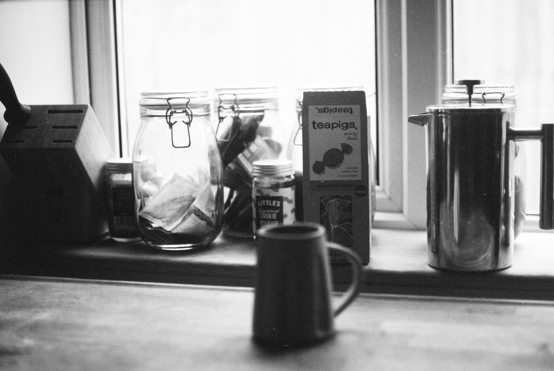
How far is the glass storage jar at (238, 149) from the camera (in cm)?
119.2
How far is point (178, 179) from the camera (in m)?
1.132
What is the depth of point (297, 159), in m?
1.173
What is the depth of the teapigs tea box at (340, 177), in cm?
98.6
